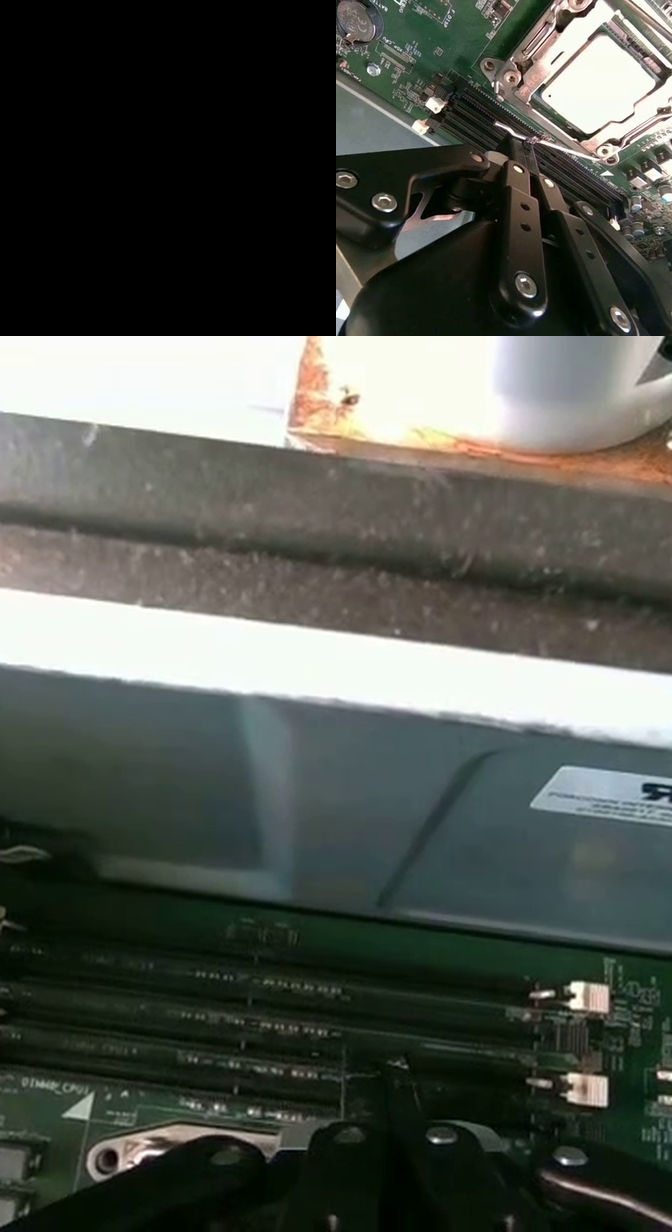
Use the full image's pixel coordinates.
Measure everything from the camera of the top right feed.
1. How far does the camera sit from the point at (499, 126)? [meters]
roughly 0.172 m
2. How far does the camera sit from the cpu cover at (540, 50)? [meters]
roughly 0.129 m
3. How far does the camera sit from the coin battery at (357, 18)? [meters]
roughly 0.133 m
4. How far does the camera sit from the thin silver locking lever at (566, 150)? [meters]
roughly 0.174 m
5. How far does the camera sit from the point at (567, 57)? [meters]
roughly 0.129 m
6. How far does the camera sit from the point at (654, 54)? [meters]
roughly 0.127 m
